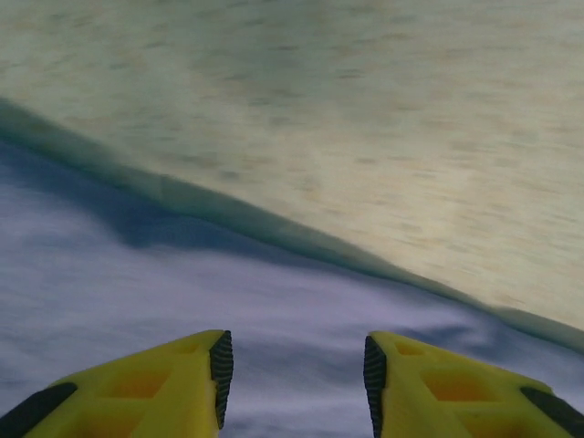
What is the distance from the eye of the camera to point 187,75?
116 mm

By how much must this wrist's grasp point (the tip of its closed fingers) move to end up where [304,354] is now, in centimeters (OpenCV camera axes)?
(0.4, 2.8, 6.9)

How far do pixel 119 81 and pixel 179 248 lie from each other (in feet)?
0.201

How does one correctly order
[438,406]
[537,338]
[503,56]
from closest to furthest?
[438,406] < [503,56] < [537,338]

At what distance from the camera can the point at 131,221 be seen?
0.129 metres

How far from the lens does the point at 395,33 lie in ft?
0.401

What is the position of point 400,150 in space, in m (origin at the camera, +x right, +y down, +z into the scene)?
(0.042, -0.026, 0.137)

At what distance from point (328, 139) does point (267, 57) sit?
0.035 meters

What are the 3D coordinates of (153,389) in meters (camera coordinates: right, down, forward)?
(-0.028, 0.034, 0.071)

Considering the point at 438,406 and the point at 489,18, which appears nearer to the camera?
the point at 438,406

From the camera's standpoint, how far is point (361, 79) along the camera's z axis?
12.6cm

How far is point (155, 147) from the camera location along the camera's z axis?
0.122 m

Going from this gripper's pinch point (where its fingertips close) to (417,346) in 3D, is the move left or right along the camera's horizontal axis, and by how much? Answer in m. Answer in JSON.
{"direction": "right", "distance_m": 0.027}

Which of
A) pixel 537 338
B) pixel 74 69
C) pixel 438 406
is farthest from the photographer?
pixel 537 338

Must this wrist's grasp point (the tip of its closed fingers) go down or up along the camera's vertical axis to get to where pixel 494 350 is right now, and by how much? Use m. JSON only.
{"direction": "down", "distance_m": 0.033}

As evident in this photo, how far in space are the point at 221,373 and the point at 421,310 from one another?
112mm

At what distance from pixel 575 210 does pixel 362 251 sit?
0.102m

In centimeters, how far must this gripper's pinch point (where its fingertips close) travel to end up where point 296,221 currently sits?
5.7

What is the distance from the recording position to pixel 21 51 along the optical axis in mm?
107

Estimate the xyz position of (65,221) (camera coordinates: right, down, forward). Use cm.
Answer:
(-8.1, 0.1, 12.6)

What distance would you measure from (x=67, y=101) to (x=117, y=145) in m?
0.019

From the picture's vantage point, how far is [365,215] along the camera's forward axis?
0.144 metres

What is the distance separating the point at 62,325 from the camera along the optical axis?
0.454 ft

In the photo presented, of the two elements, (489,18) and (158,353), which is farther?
(489,18)

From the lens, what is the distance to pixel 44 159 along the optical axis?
118 mm

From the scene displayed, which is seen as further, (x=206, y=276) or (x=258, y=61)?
(x=206, y=276)
